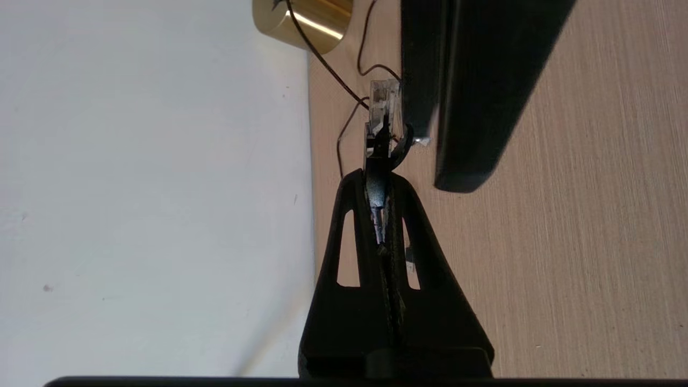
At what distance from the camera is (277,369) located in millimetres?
502

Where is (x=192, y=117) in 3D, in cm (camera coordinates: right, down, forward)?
(-20.0, -10.3, 45.9)

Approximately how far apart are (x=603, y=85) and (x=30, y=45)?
1.833ft

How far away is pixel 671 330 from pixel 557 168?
0.153 m

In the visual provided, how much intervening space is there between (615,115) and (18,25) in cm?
58.0

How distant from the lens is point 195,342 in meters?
0.424

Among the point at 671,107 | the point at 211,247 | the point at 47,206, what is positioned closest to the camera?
the point at 671,107

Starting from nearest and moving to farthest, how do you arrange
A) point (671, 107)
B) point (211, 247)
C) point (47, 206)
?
point (671, 107), point (47, 206), point (211, 247)

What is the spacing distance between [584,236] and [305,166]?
15.40 inches

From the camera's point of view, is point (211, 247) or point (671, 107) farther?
point (211, 247)

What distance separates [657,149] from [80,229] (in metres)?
0.540

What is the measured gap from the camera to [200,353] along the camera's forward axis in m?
0.427

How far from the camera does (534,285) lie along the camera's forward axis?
0.344m

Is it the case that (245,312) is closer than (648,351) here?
No

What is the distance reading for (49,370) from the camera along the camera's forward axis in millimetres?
332

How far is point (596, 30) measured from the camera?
307 millimetres

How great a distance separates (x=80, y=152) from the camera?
37.4cm

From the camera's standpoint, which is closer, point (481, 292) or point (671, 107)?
point (671, 107)

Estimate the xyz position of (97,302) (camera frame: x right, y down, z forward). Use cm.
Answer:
(-25.8, 11.1, 36.3)

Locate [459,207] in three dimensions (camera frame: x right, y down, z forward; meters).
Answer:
(0.133, 0.013, 0.403)

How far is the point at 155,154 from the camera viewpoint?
422 mm

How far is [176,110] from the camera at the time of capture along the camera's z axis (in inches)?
17.58

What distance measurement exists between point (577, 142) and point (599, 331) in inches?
6.66
